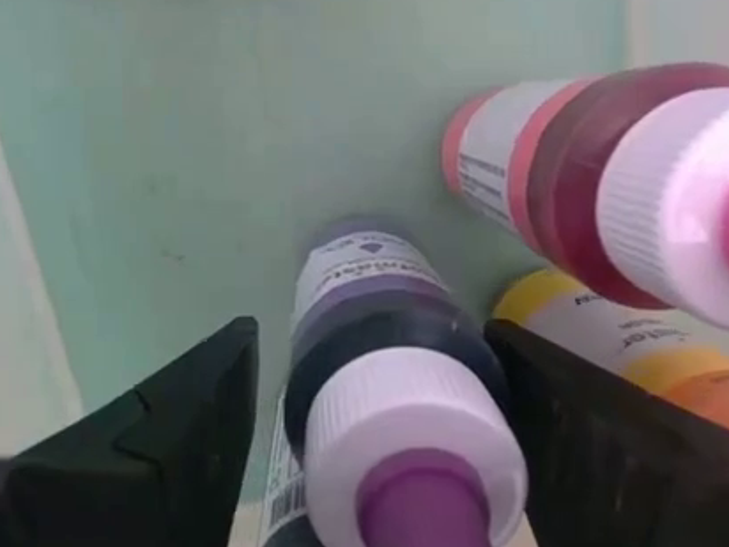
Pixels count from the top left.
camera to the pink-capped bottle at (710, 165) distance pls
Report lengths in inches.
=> 2.4 inches
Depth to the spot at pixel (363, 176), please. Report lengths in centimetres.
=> 15.7 centimetres
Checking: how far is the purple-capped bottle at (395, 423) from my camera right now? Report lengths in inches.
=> 2.7 inches
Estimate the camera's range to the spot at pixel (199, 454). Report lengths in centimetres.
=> 7.2 centimetres
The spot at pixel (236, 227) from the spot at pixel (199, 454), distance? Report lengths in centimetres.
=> 9.4 centimetres
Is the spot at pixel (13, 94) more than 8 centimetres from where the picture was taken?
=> yes
